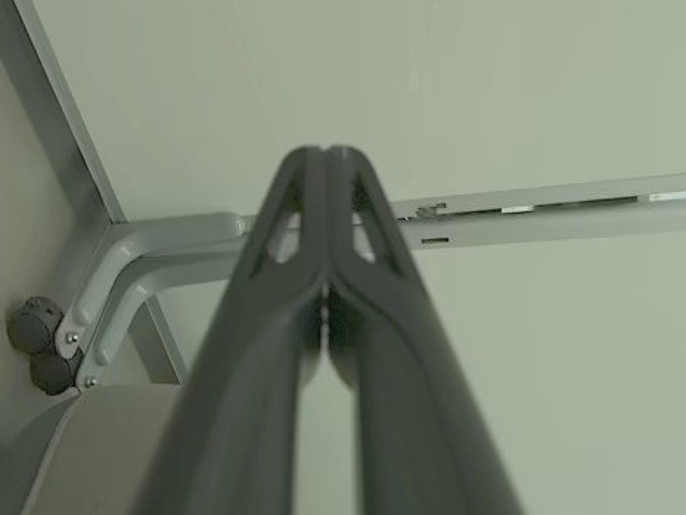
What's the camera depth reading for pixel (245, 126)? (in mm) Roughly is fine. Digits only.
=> 843
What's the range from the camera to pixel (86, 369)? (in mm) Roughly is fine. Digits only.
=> 889
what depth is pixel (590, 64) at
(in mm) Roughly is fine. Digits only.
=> 764
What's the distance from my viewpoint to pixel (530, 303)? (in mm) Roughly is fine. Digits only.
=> 1012
